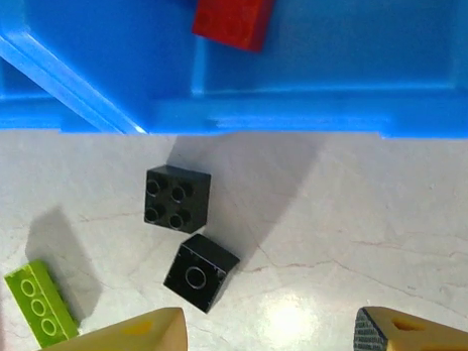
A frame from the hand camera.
**Question:** If I nudge the black cube at x=202, y=264 closer to the lime brick at x=35, y=294, which way does it travel in the photo, left or right?
**Answer:** left

**Question:** Judged from the camera's view, is the sentence 'the lime brick at x=35, y=294 is not on the gripper's left' false or true?
**Answer:** false

**Question:** If the robot grabbed at the view's centre and missed the blue tray at x=403, y=36, on which side of the blue tray at x=403, y=36 did that attempt land, left or right?
**Answer:** left

